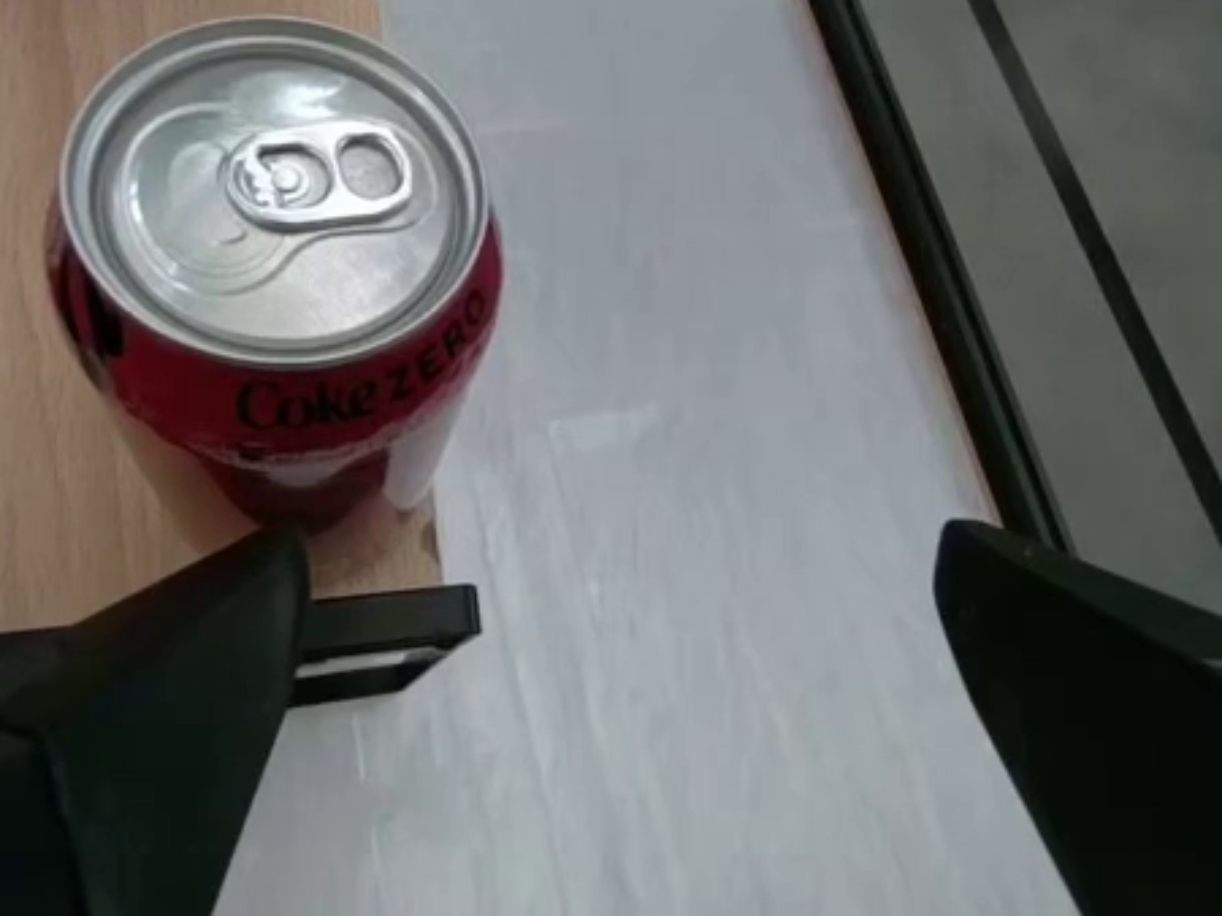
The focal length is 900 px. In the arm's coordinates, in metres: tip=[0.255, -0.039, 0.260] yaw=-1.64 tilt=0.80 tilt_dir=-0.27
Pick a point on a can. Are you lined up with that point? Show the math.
Can: at (277, 253)
Going straight down, the gripper lands at: (434, 751)
Error right in the image: about -0.046 m
Error up in the image: about 0.040 m
Image right, in the arm's axes = (cos(yaw), sin(yaw)) = (cos(-1.64), sin(-1.64)) = (-0.069, -0.998)
Image up, in the arm's axes = (-sin(yaw), cos(yaw)) = (0.998, -0.069)
Move = error right * image right + error up * image up = -0.046 * (-0.069, -0.998) + 0.040 * (0.998, -0.069) = (0.043, 0.043) m
Goal = tip + move = (0.255, -0.039) + (0.043, 0.043) = (0.298, 0.004) m
Distance to move = sqrt(0.043^2 + 0.043^2) = 0.061 m
Lined up (within 0.02 m)? 0.061 >= 0.02, so no
